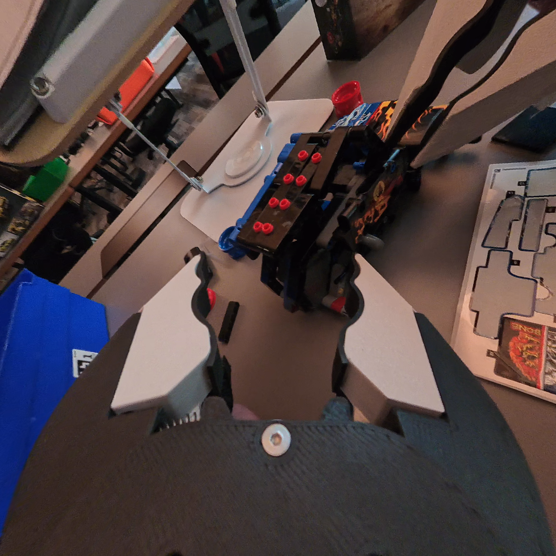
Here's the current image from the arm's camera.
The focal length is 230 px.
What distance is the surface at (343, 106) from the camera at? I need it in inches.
roughly 9.9 in
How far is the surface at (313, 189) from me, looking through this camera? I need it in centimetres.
roughly 12.3 cm
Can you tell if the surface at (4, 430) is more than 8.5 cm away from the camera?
yes
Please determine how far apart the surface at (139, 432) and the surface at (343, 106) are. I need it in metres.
roughly 0.313 m
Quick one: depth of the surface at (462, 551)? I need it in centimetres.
roughly 3.6 cm
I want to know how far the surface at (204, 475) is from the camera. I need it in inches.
roughly 1.7 in
